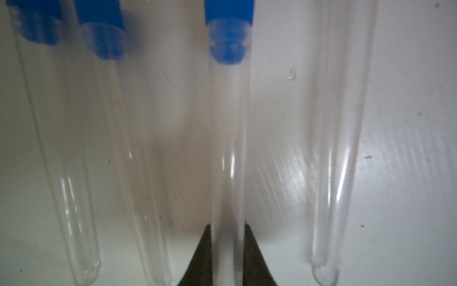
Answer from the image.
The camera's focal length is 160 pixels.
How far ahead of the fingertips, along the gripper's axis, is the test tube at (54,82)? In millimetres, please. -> 26 mm
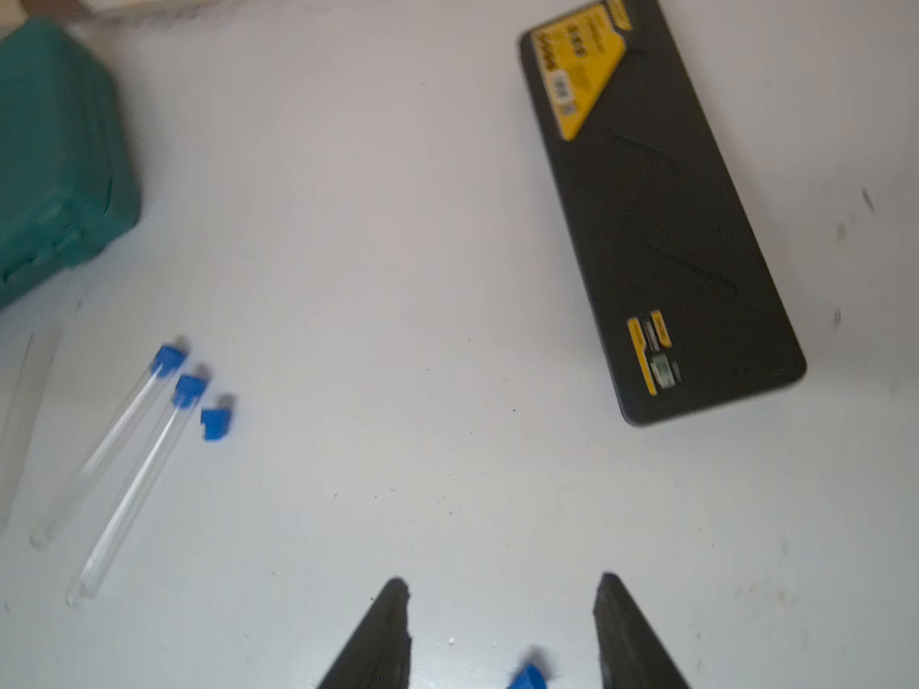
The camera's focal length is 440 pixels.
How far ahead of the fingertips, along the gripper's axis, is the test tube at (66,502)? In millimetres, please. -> 178 mm
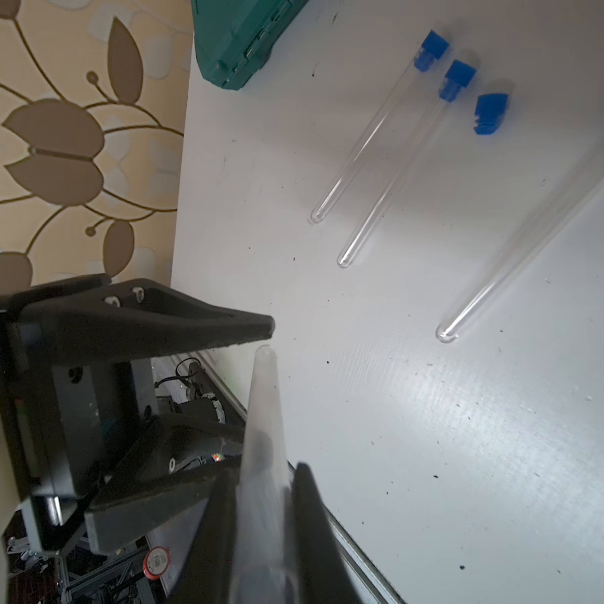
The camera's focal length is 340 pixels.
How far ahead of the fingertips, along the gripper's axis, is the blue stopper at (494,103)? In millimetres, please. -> 173 mm
